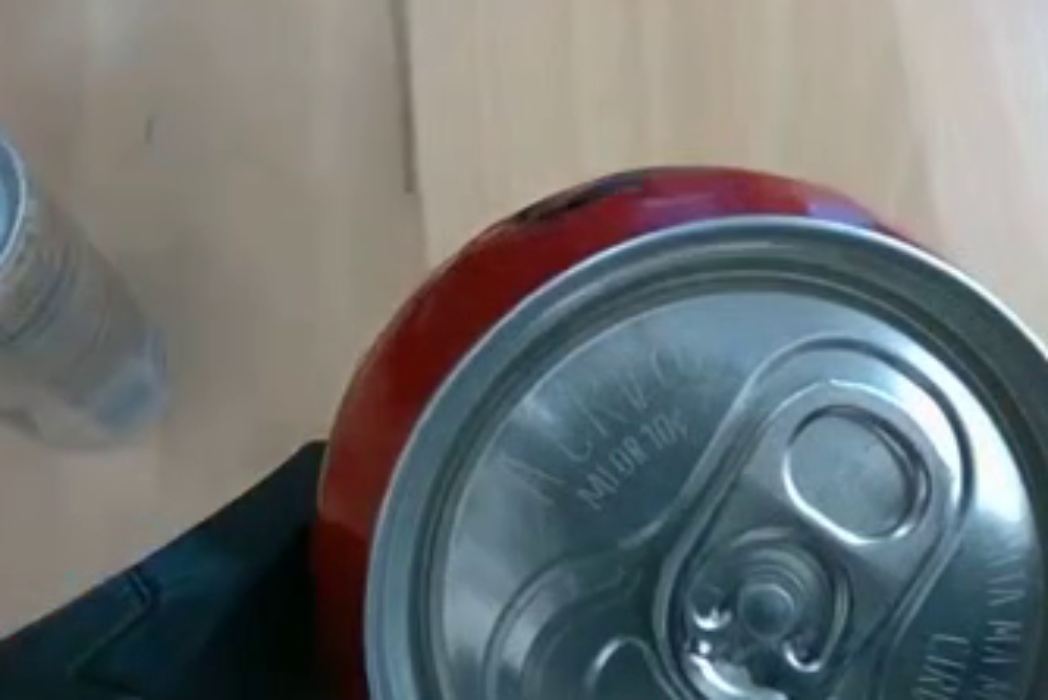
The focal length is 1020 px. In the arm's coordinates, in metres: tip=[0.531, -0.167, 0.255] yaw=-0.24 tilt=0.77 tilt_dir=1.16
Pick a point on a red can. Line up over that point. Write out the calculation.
Red can: pixel (732, 566)
Where the gripper would land: (712, 495)
Error right in the picture ≈ -0.006 m
Error up in the picture ≈ -0.012 m
Picture right, in the arm's axes = (cos(yaw), sin(yaw)) = (cos(-0.24), sin(-0.24)) = (0.971, -0.238)
Picture up, in the arm's axes = (-sin(yaw), cos(yaw)) = (0.238, 0.971)
Move = error right × picture right + error up × picture up = -0.006 × (0.971, -0.238) + (-0.012) × (0.238, 0.971) = (-0.009, -0.010) m
New position = tip + move = (0.531, -0.167) + (-0.009, -0.010) = (0.522, -0.177) m
Length of the move = √((-0.009)² + (-0.010)²) = 0.013 m
Lined up before moving (within 0.02 m)? 0.013 < 0.02, so yes
